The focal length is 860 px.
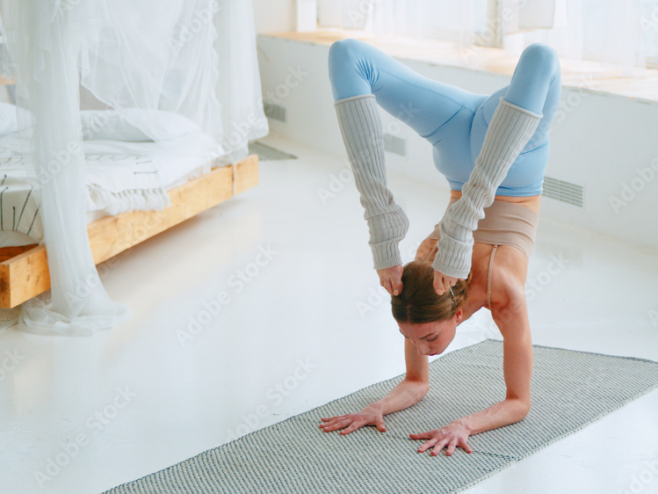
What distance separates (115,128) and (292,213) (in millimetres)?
964

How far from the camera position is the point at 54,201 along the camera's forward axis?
2794mm

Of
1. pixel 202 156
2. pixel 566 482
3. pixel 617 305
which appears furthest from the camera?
pixel 202 156

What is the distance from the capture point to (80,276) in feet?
9.43

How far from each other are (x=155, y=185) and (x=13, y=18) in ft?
3.22

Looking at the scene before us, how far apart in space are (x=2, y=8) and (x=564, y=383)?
81.6 inches

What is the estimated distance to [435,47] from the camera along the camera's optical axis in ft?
17.9

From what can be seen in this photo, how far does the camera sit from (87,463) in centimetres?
202

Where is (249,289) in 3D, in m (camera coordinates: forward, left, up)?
(3.24, 0.30, -0.16)

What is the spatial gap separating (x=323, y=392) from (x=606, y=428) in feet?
2.47

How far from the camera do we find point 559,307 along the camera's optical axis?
119 inches

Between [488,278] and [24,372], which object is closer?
[488,278]

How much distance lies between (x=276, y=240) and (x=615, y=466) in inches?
84.8

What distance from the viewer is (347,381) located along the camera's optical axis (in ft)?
8.12

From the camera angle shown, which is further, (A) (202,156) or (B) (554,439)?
(A) (202,156)

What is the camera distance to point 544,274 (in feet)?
10.9

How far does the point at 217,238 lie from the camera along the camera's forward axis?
3.88m

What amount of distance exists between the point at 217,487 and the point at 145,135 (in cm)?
223

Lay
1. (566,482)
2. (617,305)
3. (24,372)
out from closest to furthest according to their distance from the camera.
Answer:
1. (566,482)
2. (24,372)
3. (617,305)

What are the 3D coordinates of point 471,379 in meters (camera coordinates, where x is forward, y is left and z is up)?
(2.45, -0.41, -0.38)

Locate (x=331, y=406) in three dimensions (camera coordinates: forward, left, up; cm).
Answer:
(230, -1, -43)

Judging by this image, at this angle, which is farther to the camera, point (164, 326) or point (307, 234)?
point (307, 234)

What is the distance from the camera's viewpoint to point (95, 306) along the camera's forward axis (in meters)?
2.91
